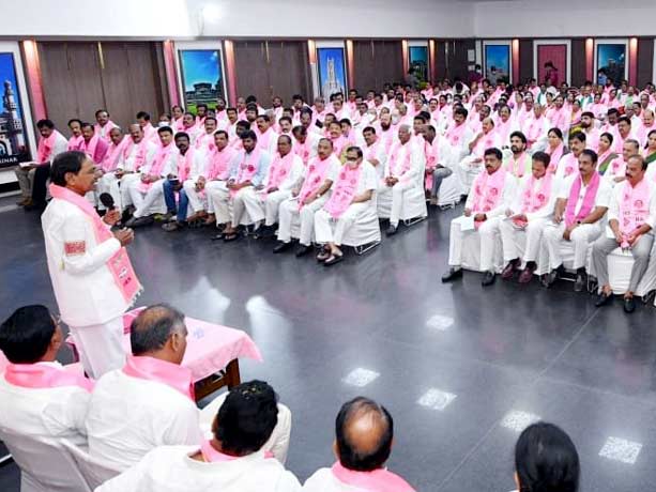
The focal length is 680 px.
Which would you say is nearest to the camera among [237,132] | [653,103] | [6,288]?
[6,288]

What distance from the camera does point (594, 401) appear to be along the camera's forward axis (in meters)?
3.98

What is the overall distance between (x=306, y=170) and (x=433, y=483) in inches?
196

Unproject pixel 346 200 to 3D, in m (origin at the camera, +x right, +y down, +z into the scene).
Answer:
(0.19, -0.48, 7.17)

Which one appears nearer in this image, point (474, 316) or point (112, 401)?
point (112, 401)

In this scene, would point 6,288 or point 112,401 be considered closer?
point 112,401

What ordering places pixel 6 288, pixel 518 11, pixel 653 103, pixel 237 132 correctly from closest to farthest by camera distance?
1. pixel 6 288
2. pixel 237 132
3. pixel 653 103
4. pixel 518 11

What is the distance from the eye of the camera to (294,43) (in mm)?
16432

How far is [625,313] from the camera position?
5243mm

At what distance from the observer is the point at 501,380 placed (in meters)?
4.30

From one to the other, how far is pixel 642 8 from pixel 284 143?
15.4 metres

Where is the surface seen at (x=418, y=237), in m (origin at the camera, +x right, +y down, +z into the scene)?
(1.02, -0.09, 7.58)

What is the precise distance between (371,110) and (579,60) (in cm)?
1039

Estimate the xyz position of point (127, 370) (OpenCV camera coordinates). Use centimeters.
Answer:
(-73, 45, 245)

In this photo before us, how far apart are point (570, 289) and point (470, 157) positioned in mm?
3849

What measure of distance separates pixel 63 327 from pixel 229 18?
1050 centimetres

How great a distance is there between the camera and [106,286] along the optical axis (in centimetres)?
348

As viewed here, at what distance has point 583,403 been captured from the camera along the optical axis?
13.0 ft

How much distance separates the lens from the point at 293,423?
3932 millimetres

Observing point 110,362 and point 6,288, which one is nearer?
point 110,362

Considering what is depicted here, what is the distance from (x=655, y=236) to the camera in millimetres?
5609

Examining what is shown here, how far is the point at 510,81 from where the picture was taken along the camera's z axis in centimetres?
2189

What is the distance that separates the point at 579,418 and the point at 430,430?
843 mm
